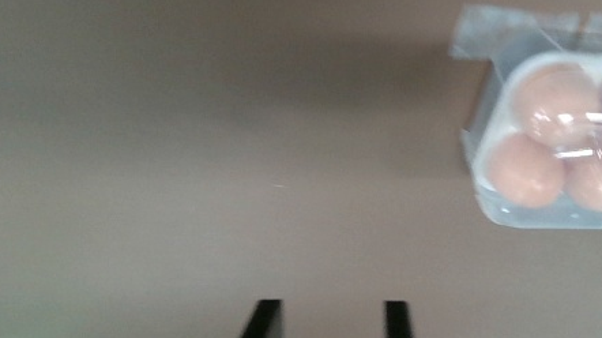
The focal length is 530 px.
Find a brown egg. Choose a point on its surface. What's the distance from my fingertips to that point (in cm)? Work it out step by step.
Where the fingertips would meet: at (332, 331), depth ≈ 16.4 cm
Brown egg: at (526, 172), depth ≈ 28.9 cm
Ahead = object depth − fingertip depth = 28.9 − 16.4 = 12.5 cm
Right of the fingertips ≈ 9.9 cm
Down from the fingertips ≈ -4.0 cm
Straight-line distance = √(ahead² + right² + down²) = √(12.5² + 9.9² + (-4.0)²) = 16.4 cm
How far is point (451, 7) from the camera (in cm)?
27.8
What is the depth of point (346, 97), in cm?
30.5
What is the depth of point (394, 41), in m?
0.286
